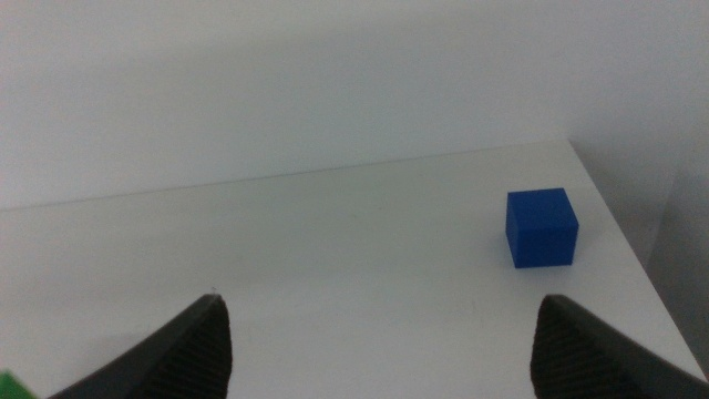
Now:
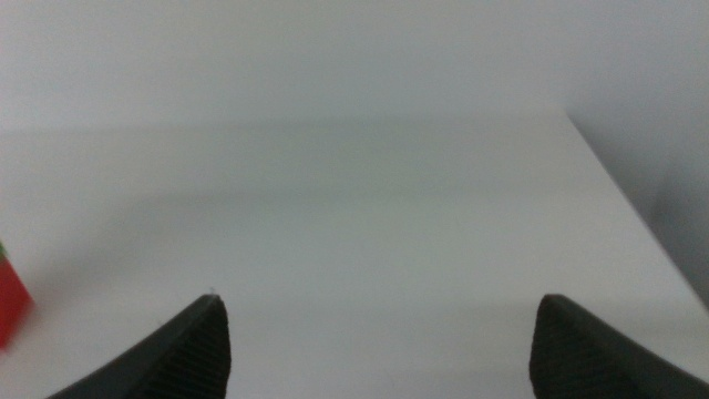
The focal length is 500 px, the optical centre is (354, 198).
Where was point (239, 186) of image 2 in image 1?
[262, 281]
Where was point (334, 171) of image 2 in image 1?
[352, 255]
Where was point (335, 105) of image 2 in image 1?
[345, 165]
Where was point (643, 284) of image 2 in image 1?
hidden
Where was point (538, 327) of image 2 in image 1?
on the gripper
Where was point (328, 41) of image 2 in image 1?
[333, 109]
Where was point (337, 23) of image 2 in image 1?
[340, 92]
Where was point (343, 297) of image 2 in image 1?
out of view
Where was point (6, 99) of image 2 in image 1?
[21, 187]
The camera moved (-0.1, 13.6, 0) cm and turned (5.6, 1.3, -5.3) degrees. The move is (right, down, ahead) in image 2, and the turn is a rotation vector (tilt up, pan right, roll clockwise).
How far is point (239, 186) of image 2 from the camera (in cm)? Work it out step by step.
Same point in image 1: (262, 281)
Lens distortion: small
Corrected for the turn = (262, 281) rotated by (-5.6, -1.3, 5.3) degrees = (238, 323)
Disparity in y = 323 - 186 = 137 px
Pixels from centre = 323 - 198 = 125 px
Depth = (focal length * move down - pixels from centre * move ahead) / disparity = (500 * 13.6 - 125 * 0) / 137 = (6800 - 0) / 137 = 6800 / 137 = 49.6 cm
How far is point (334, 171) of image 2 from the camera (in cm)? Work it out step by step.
Same point in image 1: (352, 255)
Lens distortion: small
Corrected for the turn = (352, 255) rotated by (-5.6, -1.3, 5.3) degrees = (333, 304)
Disparity in y = 304 - 171 = 133 px
Pixels from centre = 304 - 198 = 106 px
Depth = (focal length * move down - pixels from centre * move ahead) / disparity = (500 * 13.6 - 106 * 0) / 133 = (6800 - 0) / 133 = 6800 / 133 = 51.1 cm
